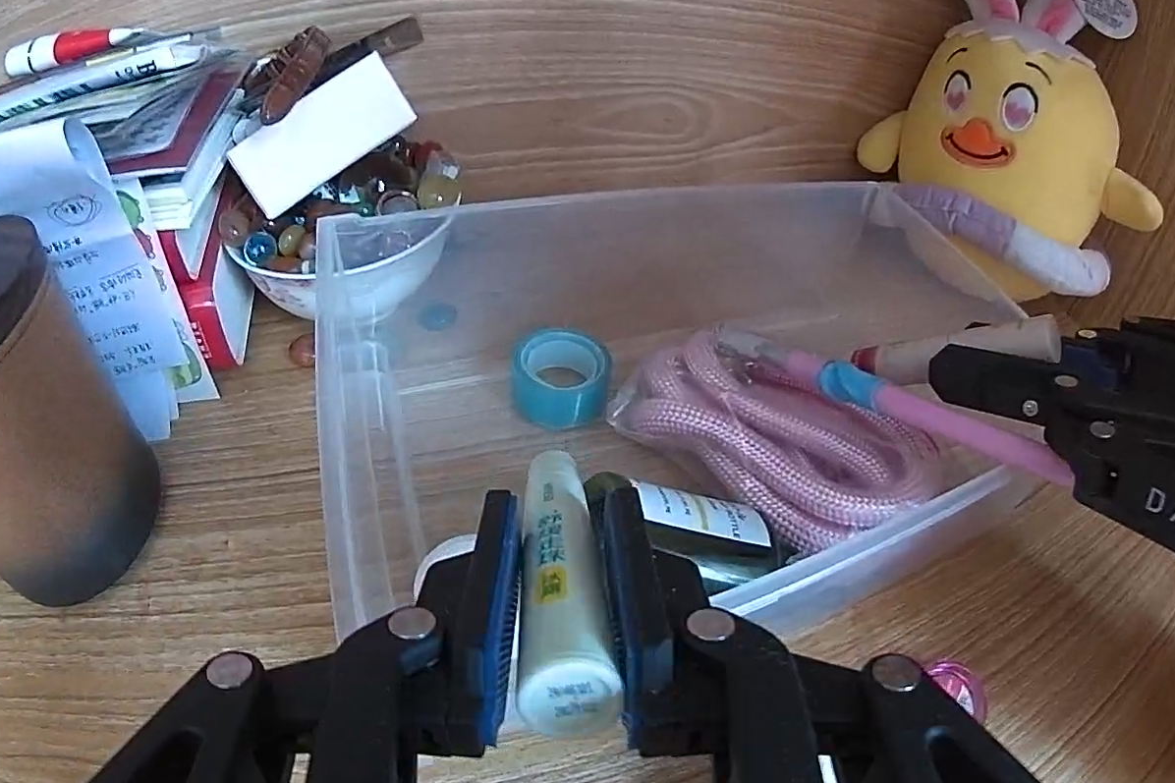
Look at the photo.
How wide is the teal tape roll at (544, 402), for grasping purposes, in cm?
3.6
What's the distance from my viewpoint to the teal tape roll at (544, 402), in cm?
22.5
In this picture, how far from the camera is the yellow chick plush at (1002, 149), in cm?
25.6
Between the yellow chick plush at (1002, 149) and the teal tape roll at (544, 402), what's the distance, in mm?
283
